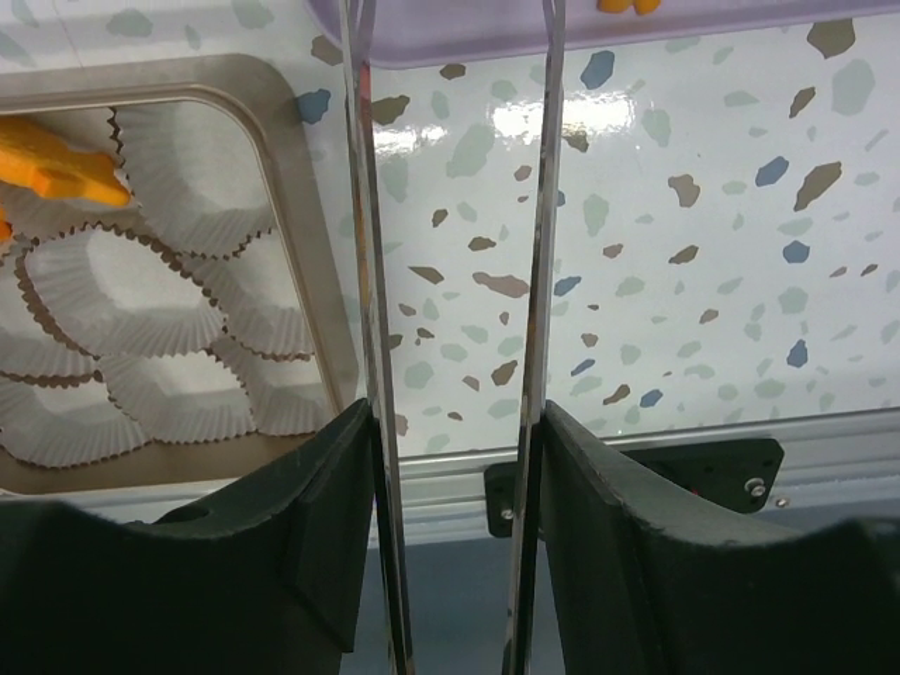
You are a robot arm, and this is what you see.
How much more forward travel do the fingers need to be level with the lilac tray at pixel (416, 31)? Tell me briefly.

149 millimeters ahead.

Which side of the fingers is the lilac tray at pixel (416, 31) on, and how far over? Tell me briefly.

16 millimeters left, roughly.

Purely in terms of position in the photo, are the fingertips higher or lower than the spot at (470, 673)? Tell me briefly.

In the photo, the fingertips appear higher than the spot at (470, 673).

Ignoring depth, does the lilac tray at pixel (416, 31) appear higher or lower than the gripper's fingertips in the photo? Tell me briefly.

In the photo, the lilac tray at pixel (416, 31) appears higher than the gripper's fingertips.

